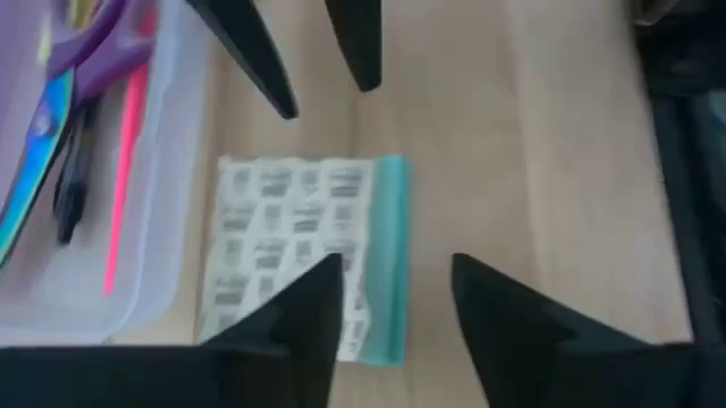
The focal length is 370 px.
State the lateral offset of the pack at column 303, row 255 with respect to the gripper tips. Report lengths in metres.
0.04 metres to the left, roughly.

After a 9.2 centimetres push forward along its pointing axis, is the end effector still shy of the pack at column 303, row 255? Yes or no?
No.

